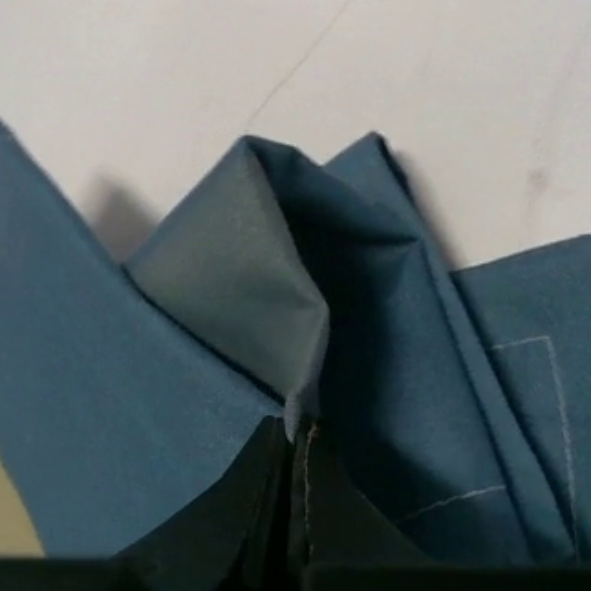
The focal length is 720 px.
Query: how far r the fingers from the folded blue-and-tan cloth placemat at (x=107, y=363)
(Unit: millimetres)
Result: 68 mm.
